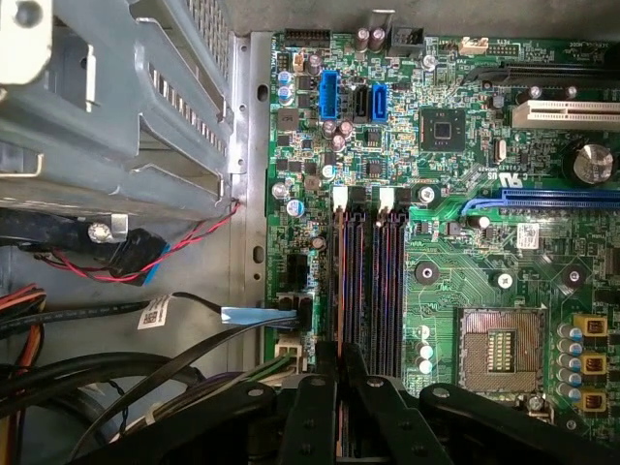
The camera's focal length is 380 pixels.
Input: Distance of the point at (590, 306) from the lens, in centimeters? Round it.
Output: About 19 centimeters.
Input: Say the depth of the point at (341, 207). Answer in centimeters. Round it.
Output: About 17 centimeters.
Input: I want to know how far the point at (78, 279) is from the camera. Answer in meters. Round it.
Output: About 0.19 meters.
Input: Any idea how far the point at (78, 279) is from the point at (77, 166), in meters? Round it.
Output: About 0.15 meters.
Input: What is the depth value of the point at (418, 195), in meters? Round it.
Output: About 0.19 meters.
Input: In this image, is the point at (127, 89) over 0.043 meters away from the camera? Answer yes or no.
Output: Yes.
